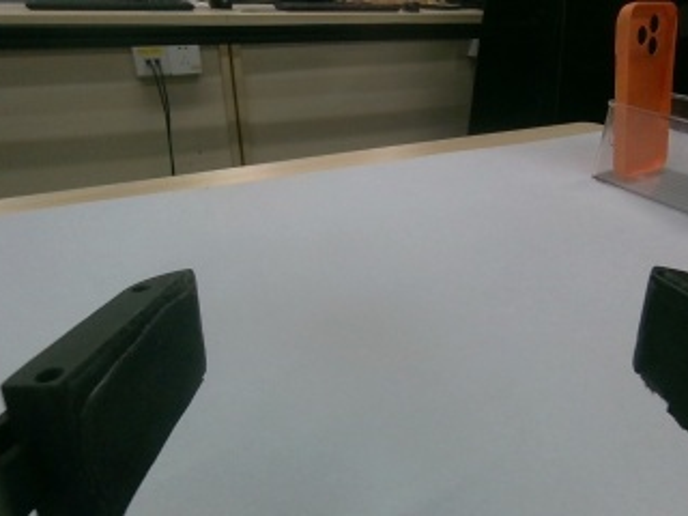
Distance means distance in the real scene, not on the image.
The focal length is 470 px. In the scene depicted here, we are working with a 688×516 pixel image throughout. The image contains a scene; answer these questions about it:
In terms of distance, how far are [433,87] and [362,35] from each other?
67.4 centimetres

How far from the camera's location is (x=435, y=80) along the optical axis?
1784 mm

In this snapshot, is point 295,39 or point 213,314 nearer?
point 213,314

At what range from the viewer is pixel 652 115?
0.38 m

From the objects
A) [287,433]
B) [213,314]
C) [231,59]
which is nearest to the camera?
[287,433]

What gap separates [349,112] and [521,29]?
0.63 m

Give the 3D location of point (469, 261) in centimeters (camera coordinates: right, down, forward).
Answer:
(8.5, 0.2, 31.0)

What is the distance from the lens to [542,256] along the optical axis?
0.31 meters

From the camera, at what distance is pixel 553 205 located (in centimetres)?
38.9

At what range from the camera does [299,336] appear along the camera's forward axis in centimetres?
24.5

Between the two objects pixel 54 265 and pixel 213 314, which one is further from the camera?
pixel 54 265

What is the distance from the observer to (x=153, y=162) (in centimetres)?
143.5

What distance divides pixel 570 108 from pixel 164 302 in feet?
4.70

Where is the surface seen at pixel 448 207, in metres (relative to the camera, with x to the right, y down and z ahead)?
(0.087, -0.042, 0.385)

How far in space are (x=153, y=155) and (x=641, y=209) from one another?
53.32 inches

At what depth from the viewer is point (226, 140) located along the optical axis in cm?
151.6

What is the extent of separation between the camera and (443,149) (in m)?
0.57
